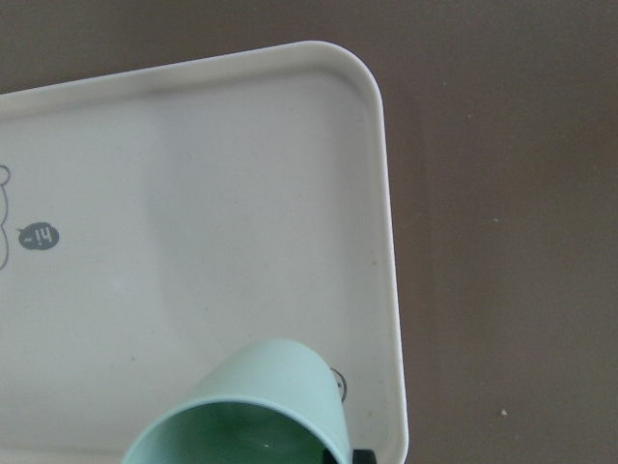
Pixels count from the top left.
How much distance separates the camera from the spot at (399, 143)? 0.213 m
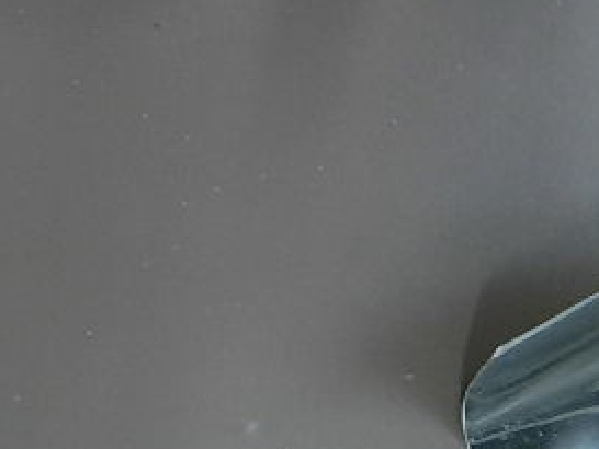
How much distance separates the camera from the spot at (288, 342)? 0.312 m
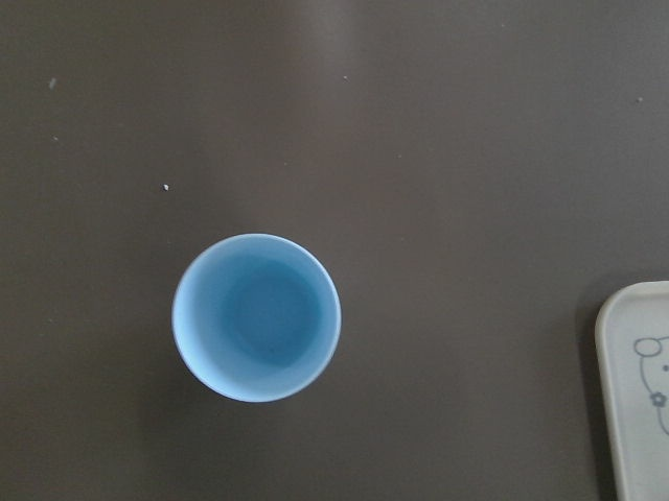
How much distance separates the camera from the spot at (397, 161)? 0.323 m
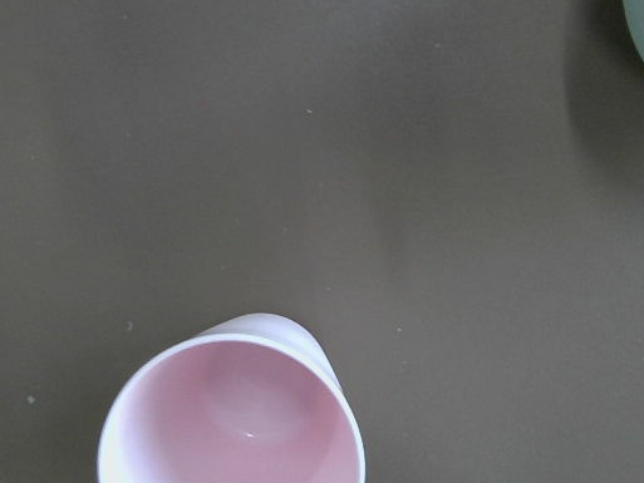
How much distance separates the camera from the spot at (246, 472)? 0.227 m
